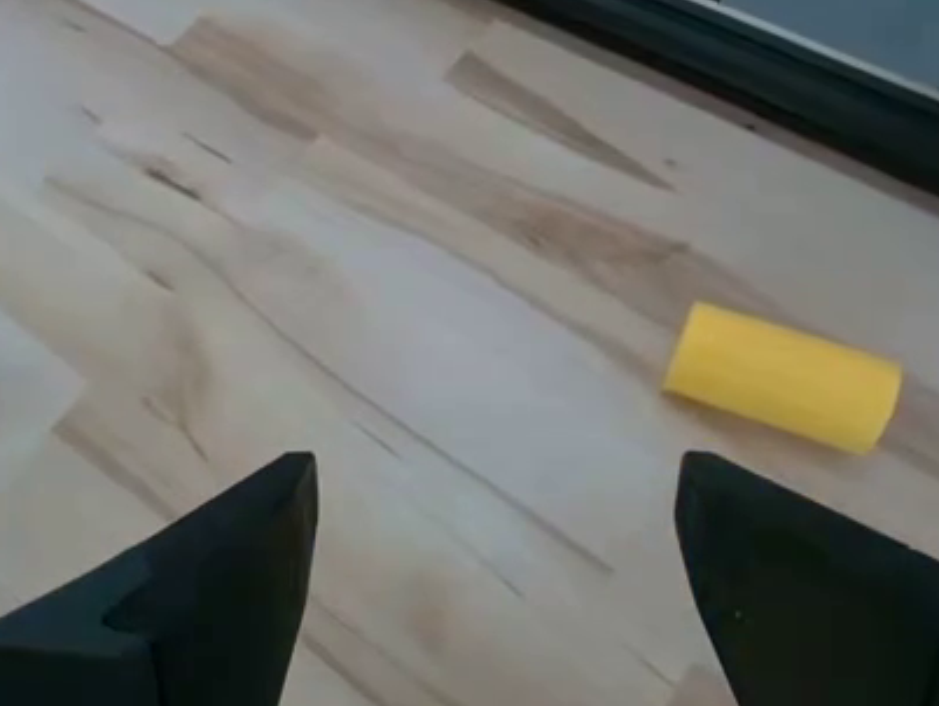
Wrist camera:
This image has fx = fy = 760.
How far back from the lens is the yellow block, in inches? No need to be exact. Tell me briefly.
Seen from the camera, the yellow block lies at a depth of 9 inches.
Would the yellow block make it through a 2.6 inches-wide passage? (yes/no)
Yes
